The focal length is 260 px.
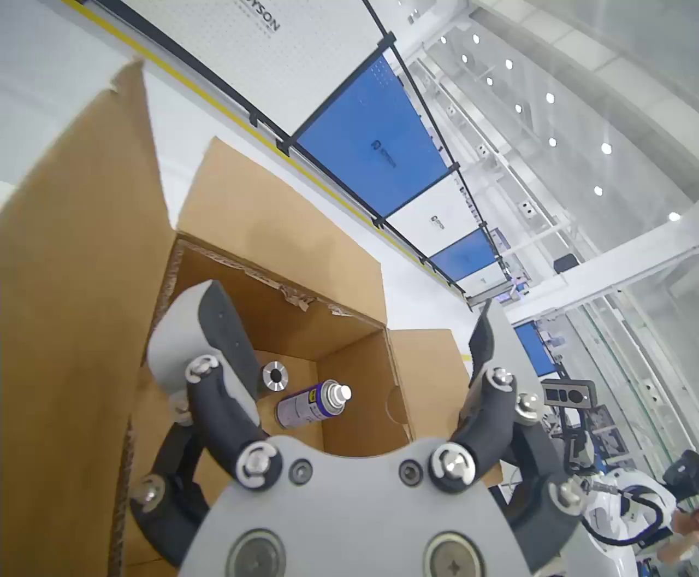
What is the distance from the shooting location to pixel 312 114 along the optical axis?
212.0cm

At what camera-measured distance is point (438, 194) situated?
3.234m

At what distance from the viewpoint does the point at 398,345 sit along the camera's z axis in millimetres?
398

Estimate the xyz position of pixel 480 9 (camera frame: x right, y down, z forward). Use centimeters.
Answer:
(277.2, -624.9, 525.1)

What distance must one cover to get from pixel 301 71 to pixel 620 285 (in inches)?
254.46

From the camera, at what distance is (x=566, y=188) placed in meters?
5.596

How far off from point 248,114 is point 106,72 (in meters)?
1.027

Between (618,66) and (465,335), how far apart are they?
5.586m

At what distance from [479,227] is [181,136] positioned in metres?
3.931

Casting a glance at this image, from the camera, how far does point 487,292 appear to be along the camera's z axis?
242.03 inches

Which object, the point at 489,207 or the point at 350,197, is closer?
the point at 350,197

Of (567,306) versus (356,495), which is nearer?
(356,495)

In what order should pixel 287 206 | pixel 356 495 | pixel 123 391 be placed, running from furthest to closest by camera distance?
pixel 287 206
pixel 123 391
pixel 356 495

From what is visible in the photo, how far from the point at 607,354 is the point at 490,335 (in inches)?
311.70

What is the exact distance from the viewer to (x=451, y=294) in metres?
5.178

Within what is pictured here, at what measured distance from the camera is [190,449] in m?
0.076

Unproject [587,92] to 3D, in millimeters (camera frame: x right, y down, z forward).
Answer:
(4446, -3783, 4511)

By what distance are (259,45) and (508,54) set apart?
634.1cm

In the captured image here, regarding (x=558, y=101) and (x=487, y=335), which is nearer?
(x=487, y=335)

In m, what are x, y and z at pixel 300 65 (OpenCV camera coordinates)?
(-0.404, -1.601, 1.795)

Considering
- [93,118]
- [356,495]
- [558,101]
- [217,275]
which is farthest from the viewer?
[558,101]

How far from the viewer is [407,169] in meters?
2.860

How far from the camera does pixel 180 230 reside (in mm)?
200
